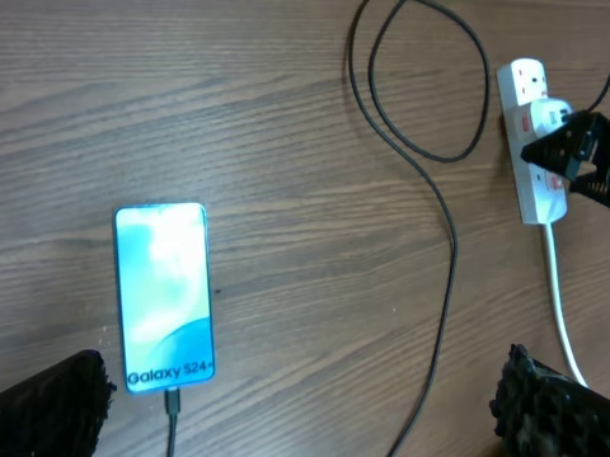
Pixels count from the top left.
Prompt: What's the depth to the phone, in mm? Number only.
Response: 354

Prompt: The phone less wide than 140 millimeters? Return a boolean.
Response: True

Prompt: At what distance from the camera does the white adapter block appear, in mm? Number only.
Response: 475

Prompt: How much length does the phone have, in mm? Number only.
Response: 159

